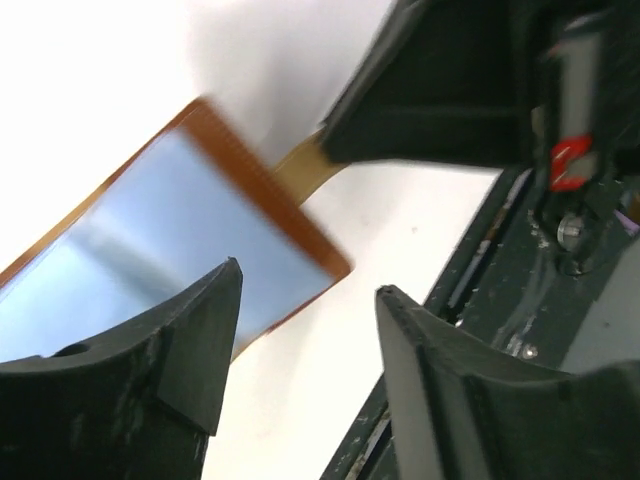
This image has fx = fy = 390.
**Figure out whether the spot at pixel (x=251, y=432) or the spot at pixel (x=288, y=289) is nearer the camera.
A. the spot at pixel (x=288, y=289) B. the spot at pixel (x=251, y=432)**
A. the spot at pixel (x=288, y=289)

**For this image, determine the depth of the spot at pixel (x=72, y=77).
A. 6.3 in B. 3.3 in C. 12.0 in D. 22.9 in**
A. 6.3 in

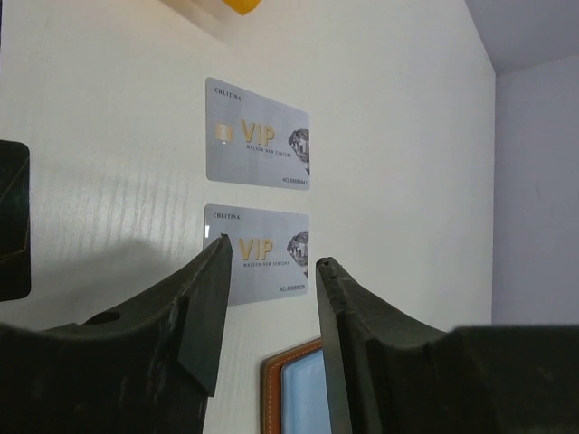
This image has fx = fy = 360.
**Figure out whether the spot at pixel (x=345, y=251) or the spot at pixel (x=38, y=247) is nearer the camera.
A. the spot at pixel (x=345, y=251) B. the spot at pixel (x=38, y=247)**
B. the spot at pixel (x=38, y=247)

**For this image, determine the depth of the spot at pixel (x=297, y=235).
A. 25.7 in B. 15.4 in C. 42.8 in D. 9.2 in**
D. 9.2 in

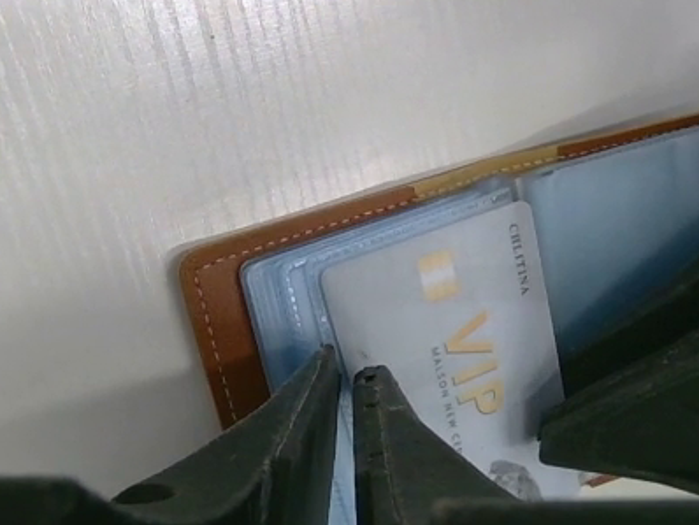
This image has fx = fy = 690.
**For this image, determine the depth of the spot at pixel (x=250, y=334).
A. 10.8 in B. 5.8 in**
B. 5.8 in

